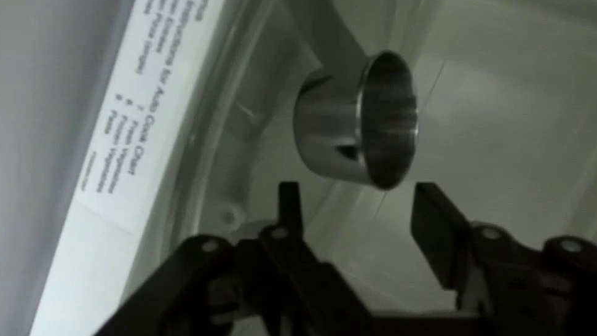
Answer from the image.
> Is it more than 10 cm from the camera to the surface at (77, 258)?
yes
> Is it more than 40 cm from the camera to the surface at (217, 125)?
no
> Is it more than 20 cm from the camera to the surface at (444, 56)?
yes
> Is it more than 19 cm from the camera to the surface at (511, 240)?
no
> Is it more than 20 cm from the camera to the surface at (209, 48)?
no
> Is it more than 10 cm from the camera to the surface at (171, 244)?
yes
